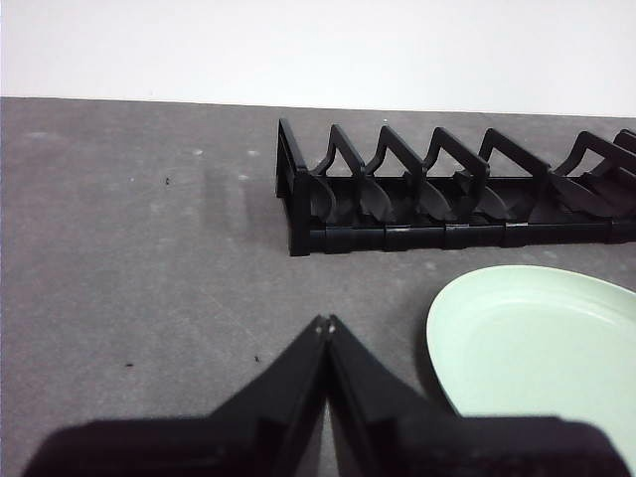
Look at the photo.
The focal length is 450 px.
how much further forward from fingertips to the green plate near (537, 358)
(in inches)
That'd be 5.3 in.
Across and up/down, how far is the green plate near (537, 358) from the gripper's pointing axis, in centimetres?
Shift 13.7 cm to the right and 10.4 cm down.
